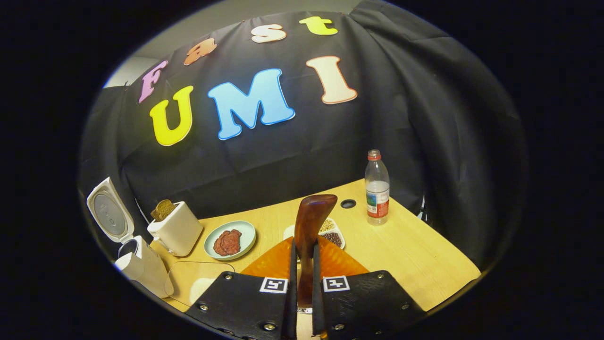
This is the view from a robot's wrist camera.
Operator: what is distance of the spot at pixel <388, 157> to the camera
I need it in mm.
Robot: 637
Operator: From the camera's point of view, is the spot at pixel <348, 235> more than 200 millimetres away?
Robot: yes
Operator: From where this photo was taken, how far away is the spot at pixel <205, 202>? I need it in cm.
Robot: 65.9
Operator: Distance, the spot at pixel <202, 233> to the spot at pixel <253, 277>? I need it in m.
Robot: 0.628
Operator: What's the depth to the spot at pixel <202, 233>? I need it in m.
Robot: 0.490
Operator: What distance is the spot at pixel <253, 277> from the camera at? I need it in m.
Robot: 0.062
